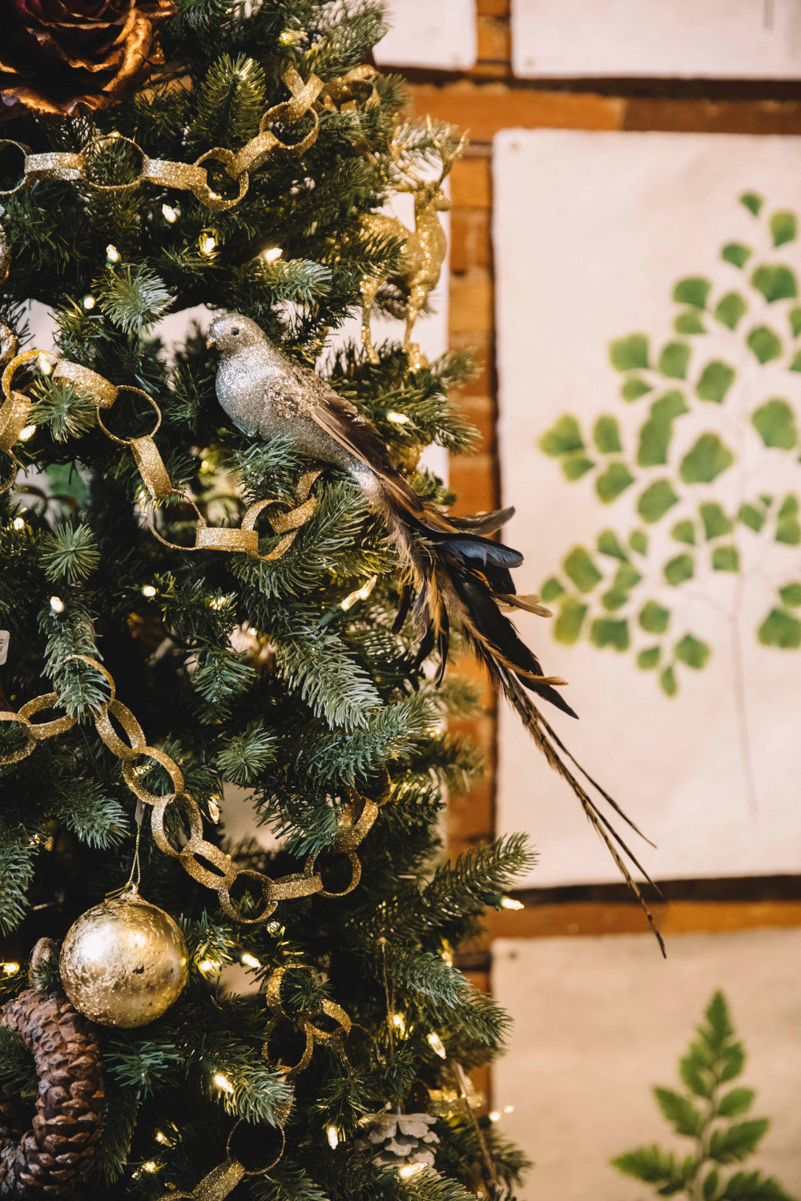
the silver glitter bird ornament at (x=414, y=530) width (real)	70 mm.
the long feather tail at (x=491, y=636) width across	74 mm.
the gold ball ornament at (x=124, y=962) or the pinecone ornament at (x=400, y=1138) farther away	The pinecone ornament.
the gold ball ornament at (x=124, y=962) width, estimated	72 mm.
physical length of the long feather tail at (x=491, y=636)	324 mm.
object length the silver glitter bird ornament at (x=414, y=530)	444 mm.
